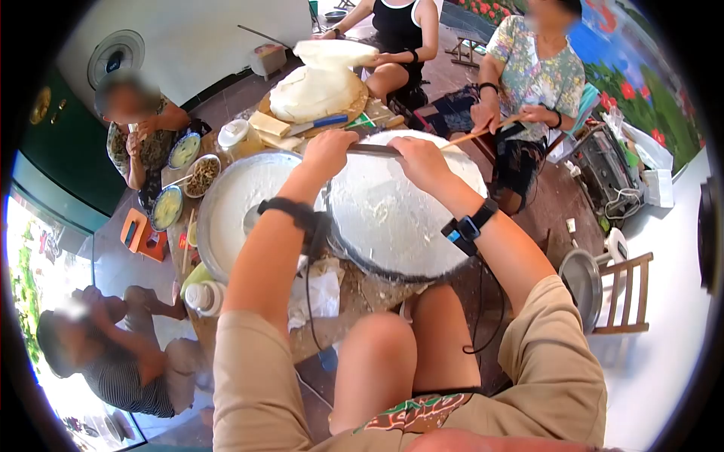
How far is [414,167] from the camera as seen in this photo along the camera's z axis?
1.143ft

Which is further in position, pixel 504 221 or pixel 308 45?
pixel 308 45

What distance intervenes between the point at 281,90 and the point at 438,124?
2.055 feet

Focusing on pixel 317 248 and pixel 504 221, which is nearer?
pixel 504 221

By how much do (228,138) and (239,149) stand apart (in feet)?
0.17

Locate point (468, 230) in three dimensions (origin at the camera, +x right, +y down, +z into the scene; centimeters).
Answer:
(15.5, -0.7, 32.1)

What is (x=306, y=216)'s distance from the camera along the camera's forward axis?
29.8cm

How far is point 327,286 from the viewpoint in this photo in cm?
53.8

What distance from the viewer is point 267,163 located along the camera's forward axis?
601 millimetres

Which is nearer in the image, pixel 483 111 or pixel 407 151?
pixel 407 151

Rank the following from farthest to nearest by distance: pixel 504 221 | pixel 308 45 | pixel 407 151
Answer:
pixel 308 45
pixel 407 151
pixel 504 221

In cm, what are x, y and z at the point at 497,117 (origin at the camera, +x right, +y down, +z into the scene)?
(35.7, -31.8, 49.0)

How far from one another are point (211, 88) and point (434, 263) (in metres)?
2.32

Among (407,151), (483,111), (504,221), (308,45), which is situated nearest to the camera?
(504,221)

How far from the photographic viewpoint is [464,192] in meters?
0.33

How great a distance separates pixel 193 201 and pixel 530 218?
161.7 cm

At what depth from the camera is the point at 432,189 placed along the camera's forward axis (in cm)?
34.9

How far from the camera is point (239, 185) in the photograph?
59.0cm

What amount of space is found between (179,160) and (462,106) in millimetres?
1117

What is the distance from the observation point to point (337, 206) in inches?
19.25

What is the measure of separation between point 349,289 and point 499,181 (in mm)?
646

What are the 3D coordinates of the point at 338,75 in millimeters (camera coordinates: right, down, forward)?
(-93, -589, 701)

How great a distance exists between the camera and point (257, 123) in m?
0.70
